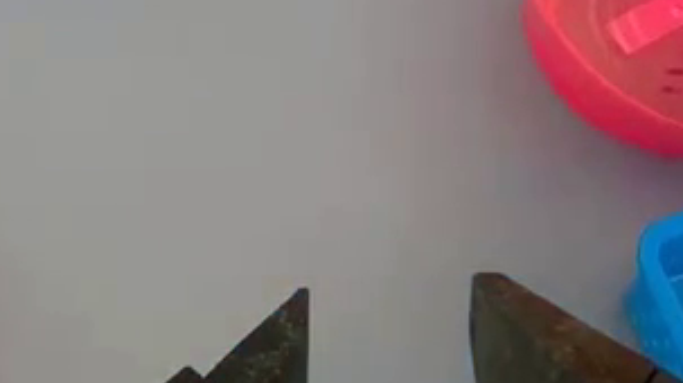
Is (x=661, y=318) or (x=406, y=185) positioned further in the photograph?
(x=406, y=185)

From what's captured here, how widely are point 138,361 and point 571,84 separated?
15.1 cm

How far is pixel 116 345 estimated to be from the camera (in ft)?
0.716

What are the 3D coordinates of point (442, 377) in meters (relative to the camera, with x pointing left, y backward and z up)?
(-0.029, -0.216, -0.054)

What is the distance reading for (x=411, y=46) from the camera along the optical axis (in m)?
0.241

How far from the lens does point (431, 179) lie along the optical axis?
9.07 inches

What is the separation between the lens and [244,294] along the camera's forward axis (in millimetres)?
222

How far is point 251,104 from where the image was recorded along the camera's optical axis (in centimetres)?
23.7

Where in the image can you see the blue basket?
(681, 257)

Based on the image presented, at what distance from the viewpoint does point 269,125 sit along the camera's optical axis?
235 mm

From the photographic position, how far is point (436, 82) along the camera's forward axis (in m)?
0.238

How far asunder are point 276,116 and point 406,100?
1.67 inches

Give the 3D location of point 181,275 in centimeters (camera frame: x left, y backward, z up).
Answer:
(5.0, -22.3, -2.6)

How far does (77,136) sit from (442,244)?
0.402 ft

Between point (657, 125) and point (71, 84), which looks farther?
point (71, 84)

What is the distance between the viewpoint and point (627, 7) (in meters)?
0.241

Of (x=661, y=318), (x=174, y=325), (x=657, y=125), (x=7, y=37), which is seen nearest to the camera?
(x=661, y=318)

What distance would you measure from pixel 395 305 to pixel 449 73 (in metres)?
0.077
